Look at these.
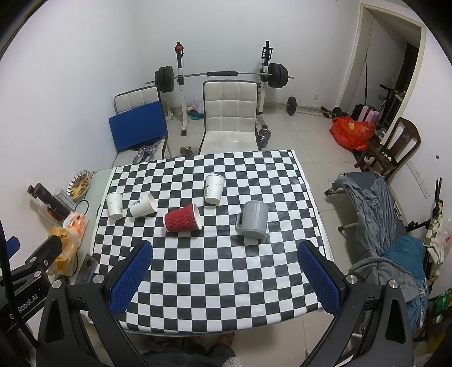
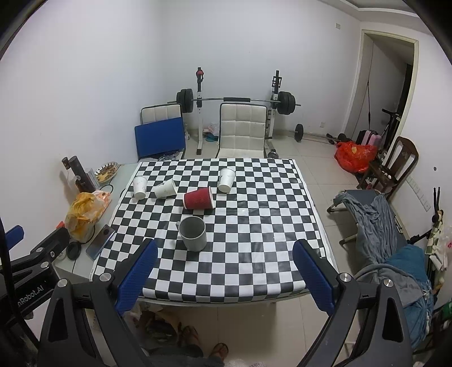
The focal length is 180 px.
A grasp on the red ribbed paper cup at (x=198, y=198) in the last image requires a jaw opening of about 77 millimeters.
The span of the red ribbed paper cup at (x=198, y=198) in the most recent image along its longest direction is 116 millimeters.
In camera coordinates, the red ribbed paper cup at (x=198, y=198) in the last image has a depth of 645 millimeters.
